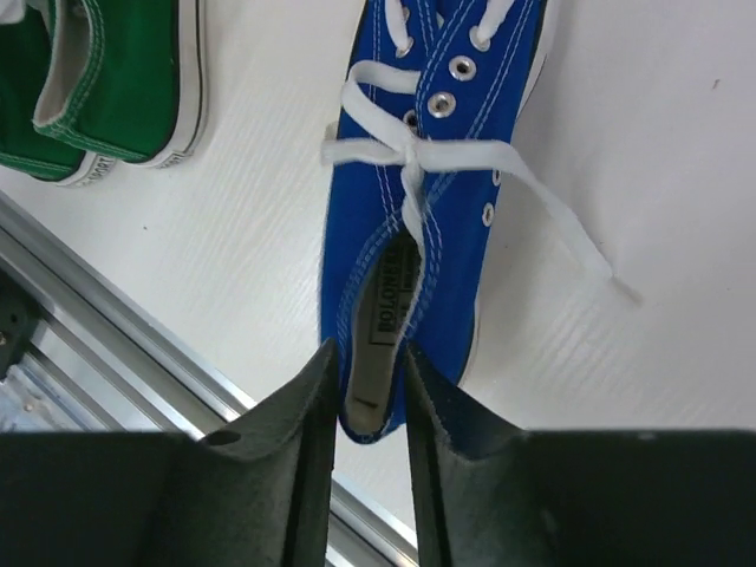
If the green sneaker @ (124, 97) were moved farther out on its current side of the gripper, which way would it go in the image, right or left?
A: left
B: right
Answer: A
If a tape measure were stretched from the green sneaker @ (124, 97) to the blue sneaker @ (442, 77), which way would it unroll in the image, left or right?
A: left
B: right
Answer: B
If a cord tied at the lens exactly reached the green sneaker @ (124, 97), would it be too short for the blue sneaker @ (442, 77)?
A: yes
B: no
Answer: B
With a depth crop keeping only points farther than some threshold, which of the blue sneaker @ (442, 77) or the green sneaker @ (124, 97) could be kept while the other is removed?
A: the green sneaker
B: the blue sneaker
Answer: A
